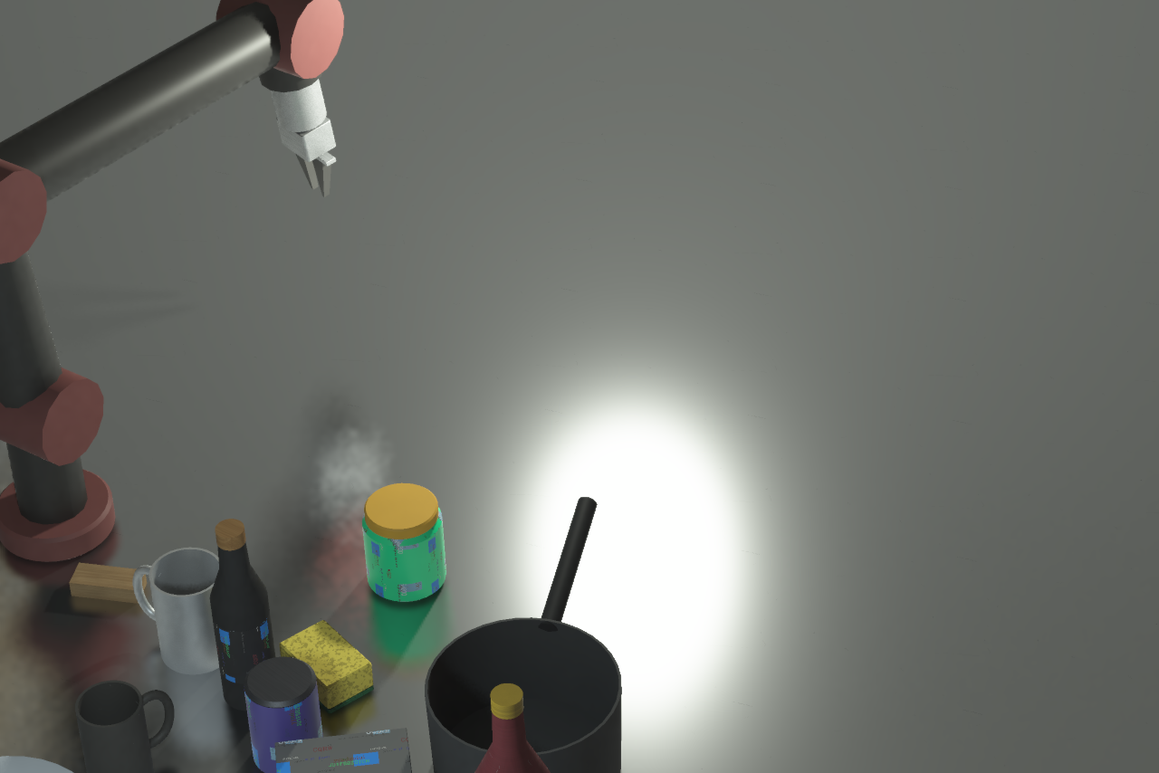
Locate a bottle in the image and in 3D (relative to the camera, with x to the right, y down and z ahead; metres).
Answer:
(238, 613), at (-0.351, 0.234, 3.085)

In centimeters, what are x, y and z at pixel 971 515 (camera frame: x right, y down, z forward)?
(44.3, 14.6, 338.5)

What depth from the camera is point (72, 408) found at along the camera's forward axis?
3.273m

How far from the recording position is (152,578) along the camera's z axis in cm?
318.1

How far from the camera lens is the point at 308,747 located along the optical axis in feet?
9.927

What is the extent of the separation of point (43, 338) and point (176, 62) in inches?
13.66

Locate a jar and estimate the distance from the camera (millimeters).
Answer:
(404,542), 3240 millimeters

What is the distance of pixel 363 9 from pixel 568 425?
995 mm

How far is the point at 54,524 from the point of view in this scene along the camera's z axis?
336.3cm

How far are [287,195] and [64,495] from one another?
70.8cm

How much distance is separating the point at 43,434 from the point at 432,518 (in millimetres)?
431

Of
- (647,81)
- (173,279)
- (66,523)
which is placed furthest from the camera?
(647,81)

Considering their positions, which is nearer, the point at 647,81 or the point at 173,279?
the point at 173,279

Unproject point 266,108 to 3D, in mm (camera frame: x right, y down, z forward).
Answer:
(-427, -380, 4084)

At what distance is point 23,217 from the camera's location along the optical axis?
121.71 inches

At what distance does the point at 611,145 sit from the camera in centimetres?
399.0

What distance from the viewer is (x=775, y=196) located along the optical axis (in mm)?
3886

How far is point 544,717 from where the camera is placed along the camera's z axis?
10.322ft

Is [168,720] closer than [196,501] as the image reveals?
Yes
